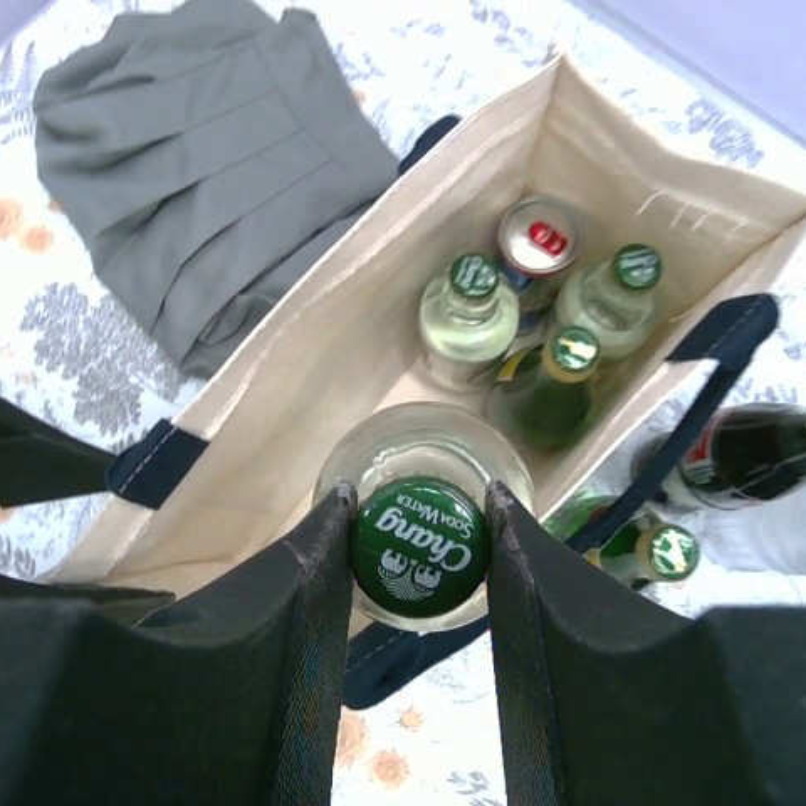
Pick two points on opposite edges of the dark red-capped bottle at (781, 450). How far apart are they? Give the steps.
Physical size ≈ 4.6 cm
Edge pixels: (772, 405), (789, 490)
Size in the image = √((789 - 772)² + (490 - 405)²) = 87 px
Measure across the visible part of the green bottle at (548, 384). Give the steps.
Physical size ≈ 5.8 cm
Edge pixels: (501, 368), (592, 399)
Size in the image = √((592 - 501)² + (399 - 368)²) = 96 px
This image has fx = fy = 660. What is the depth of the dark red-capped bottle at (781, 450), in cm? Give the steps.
Depth = focal length · physical size / size in the image = 660 · 4.6 / 87 = 34.9 cm
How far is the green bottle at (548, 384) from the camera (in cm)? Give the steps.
Depth = focal length · physical size / size in the image = 660 · 5.8 / 96 = 39.9 cm
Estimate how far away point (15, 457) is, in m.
0.290
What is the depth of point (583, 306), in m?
0.408
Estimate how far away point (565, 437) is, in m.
0.420
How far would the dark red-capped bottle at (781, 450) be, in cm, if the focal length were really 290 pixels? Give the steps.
Depth = focal length · physical size / size in the image = 290 · 4.6 / 87 = 15.3 cm
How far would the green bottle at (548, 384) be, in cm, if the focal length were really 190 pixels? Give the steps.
Depth = focal length · physical size / size in the image = 190 · 5.8 / 96 = 11.5 cm
